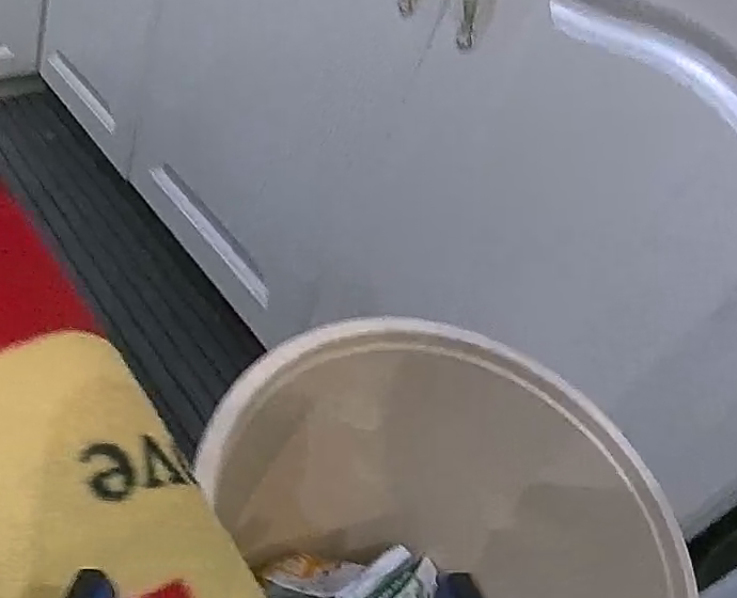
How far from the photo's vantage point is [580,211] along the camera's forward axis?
500mm

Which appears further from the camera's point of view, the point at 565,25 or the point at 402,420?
the point at 565,25

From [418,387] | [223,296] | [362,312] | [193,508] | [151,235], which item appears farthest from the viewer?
[151,235]

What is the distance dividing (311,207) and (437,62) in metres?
0.237

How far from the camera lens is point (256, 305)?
0.846m

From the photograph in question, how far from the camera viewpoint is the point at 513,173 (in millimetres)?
536

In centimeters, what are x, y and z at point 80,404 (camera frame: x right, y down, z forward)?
(-7.9, 2.7, 16.8)

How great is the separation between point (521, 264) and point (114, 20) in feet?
2.553

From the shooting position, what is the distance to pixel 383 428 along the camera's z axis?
391mm

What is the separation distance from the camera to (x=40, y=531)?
0.136 meters

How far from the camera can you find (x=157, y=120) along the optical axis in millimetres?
918

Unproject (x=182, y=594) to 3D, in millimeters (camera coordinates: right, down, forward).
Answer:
(-44, 70, 140)

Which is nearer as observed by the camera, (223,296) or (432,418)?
(432,418)

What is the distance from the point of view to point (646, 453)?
0.498 metres

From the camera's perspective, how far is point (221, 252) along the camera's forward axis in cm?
87.2

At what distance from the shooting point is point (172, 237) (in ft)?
3.387

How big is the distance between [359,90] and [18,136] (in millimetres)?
824

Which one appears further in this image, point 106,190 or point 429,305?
point 106,190

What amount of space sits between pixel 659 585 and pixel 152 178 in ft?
2.905

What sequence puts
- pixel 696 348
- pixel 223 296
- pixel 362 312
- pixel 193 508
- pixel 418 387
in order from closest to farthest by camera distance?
pixel 193 508 < pixel 418 387 < pixel 696 348 < pixel 362 312 < pixel 223 296

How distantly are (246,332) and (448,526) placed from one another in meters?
0.557

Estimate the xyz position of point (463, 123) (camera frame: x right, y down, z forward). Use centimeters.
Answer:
(8.4, -15.5, 55.9)

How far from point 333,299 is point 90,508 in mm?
596
